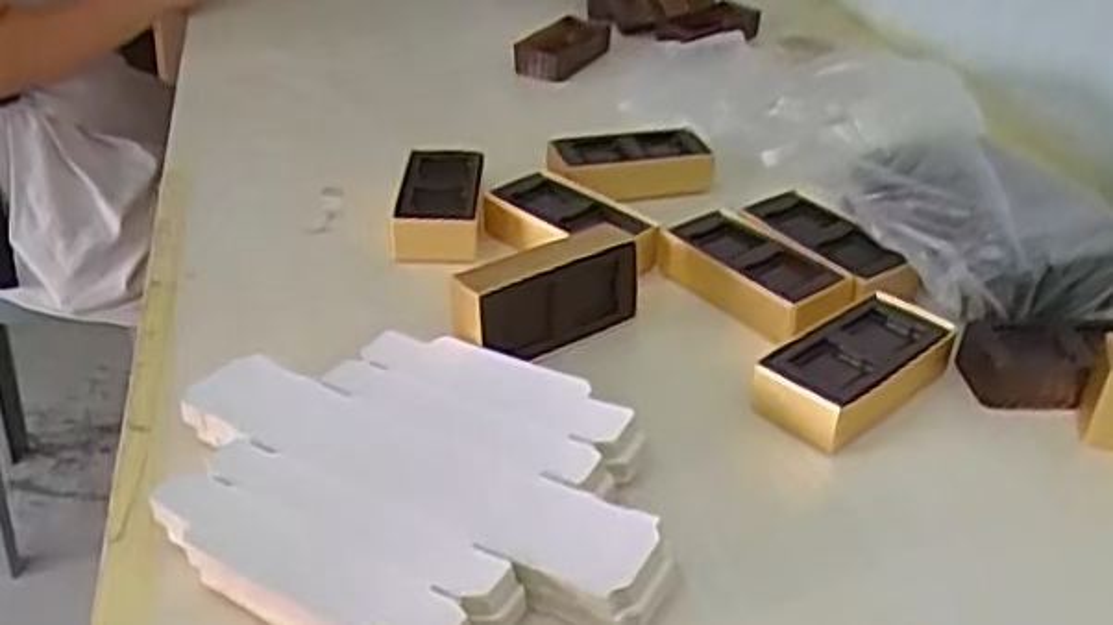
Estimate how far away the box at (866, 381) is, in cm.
59.6
